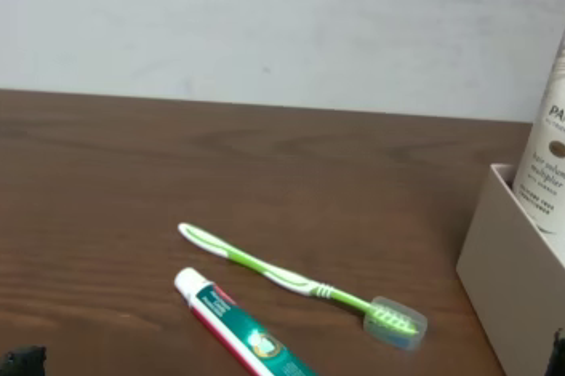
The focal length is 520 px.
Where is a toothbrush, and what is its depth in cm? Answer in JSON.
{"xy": [396, 322], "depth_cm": 31.7}
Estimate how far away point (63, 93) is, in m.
0.597
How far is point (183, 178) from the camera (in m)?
0.466
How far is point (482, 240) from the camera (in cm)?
34.6
